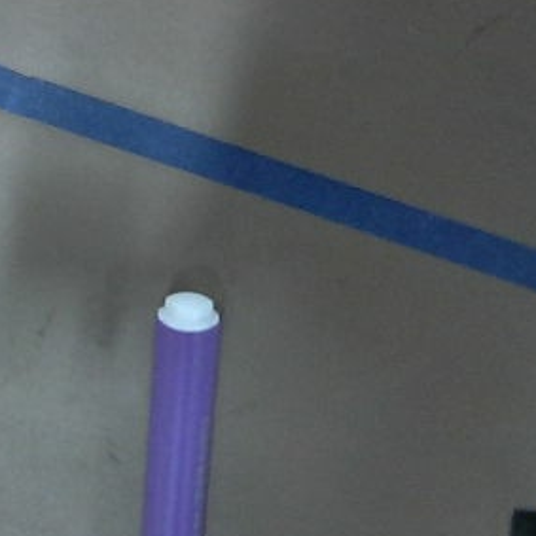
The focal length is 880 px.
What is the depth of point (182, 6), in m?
0.206
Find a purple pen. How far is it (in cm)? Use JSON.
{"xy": [186, 330], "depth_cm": 21.0}
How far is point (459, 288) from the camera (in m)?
0.219
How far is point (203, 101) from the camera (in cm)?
21.0
